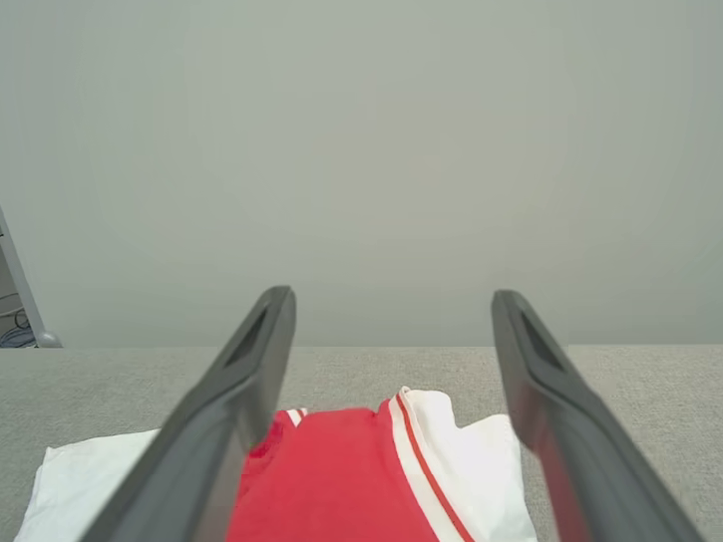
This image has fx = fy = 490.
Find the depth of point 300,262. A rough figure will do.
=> Roughly 72 centimeters from the viewpoint.
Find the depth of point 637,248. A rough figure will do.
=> Roughly 63 centimeters from the viewpoint.
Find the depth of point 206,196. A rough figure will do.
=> Roughly 70 centimeters from the viewpoint.
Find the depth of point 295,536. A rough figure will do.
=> Roughly 22 centimeters from the viewpoint.
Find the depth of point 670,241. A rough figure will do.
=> Roughly 62 centimeters from the viewpoint.
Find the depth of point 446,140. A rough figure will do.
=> Roughly 61 centimeters from the viewpoint.
